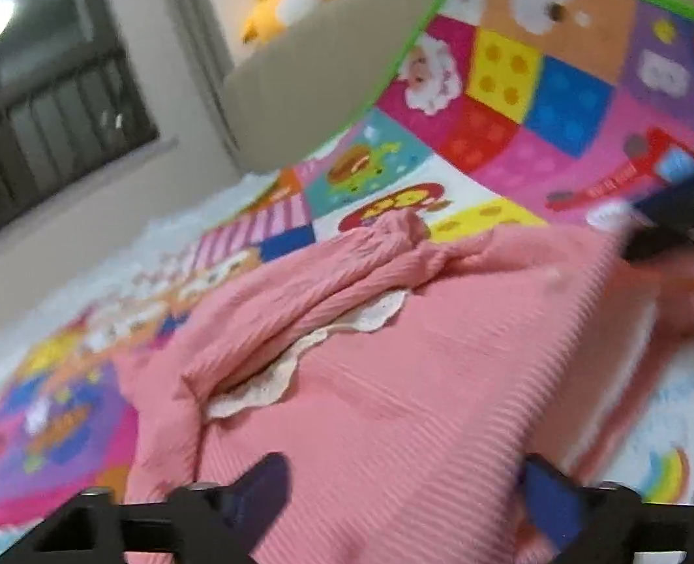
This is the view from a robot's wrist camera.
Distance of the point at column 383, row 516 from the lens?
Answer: 0.170m
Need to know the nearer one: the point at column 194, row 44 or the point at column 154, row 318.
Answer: the point at column 154, row 318
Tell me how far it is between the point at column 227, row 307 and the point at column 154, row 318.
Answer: 0.249m
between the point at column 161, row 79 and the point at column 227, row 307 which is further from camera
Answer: the point at column 161, row 79
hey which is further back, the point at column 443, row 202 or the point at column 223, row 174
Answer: the point at column 223, row 174
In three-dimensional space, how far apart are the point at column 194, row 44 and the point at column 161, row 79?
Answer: 0.212m
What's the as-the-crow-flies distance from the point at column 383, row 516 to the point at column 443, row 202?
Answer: 0.400m
